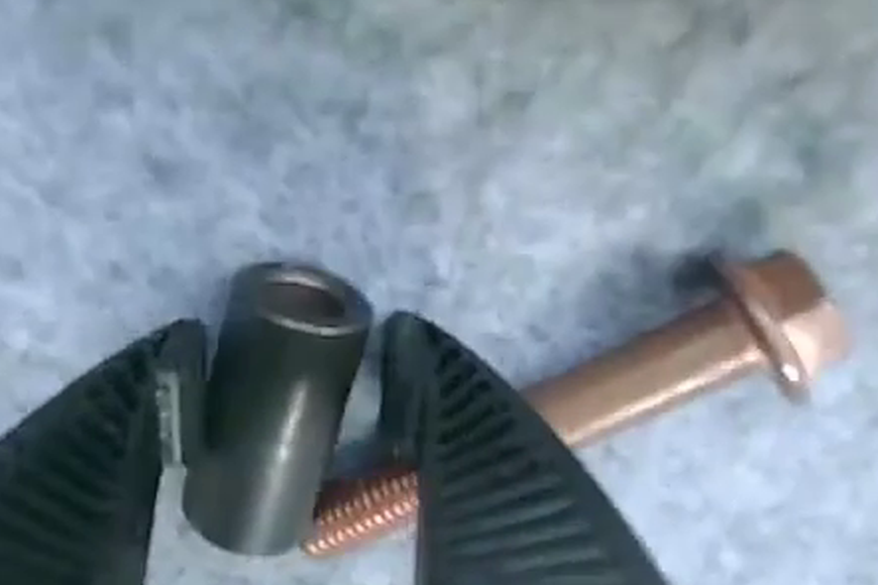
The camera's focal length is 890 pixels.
Edge to edge, how wide is the dark sleeve? 1.8 cm
Next: overall length of the dark sleeve. 3.8 cm
